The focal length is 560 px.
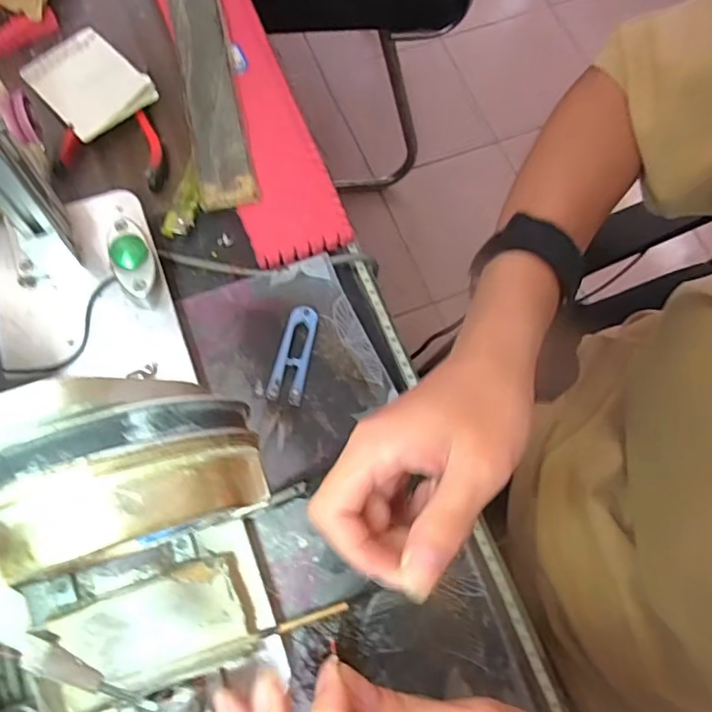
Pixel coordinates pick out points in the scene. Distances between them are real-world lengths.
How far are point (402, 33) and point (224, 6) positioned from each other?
0.473m

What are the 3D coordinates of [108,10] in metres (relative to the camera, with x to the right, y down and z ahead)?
(-0.210, -0.291, 0.458)

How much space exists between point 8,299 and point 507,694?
16.23 inches

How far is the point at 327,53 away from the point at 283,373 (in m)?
1.070

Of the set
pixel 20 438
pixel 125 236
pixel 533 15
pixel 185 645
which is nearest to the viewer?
pixel 20 438

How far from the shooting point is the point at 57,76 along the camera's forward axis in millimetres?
432

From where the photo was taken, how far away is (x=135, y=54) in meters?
0.444

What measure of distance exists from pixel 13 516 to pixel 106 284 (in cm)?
23.3

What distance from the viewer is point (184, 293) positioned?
400mm

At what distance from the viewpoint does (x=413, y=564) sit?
0.746ft

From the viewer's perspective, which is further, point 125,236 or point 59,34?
point 59,34

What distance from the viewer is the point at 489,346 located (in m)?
0.277

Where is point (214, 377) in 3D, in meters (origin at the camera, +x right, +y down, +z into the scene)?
(-0.101, 0.015, 0.388)

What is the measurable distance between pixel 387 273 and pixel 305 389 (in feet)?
2.734

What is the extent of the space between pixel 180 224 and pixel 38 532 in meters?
0.281

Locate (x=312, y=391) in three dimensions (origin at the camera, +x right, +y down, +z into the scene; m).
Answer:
(-0.032, 0.025, 0.393)

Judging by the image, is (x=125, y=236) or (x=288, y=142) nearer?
(x=125, y=236)

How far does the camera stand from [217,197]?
410 millimetres

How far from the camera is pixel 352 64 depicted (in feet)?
4.112

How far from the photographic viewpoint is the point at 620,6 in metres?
1.469

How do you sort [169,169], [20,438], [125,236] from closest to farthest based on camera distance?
[20,438] < [125,236] < [169,169]

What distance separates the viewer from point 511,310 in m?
0.291

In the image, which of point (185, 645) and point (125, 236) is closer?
point (185, 645)
